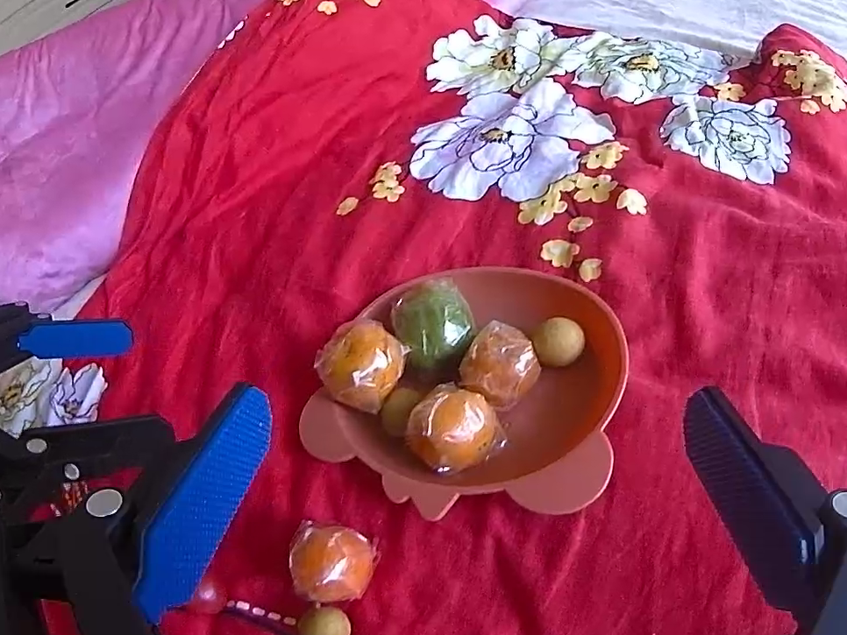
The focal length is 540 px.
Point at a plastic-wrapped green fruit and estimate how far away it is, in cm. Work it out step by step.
Pixel: (430, 317)
Endpoints: (400, 339), (469, 307)
Span in the image = √((469 - 400)² + (339 - 307)²) = 76 px
True span ≈ 3.9 cm
Distance = focal length × true span / span in the image = 540 × 3.9 / 76 = 27.7 cm
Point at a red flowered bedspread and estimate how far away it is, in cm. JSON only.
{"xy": [840, 246], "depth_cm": 26.7}
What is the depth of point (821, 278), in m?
0.26
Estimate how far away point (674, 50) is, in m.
0.50
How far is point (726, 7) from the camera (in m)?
0.61
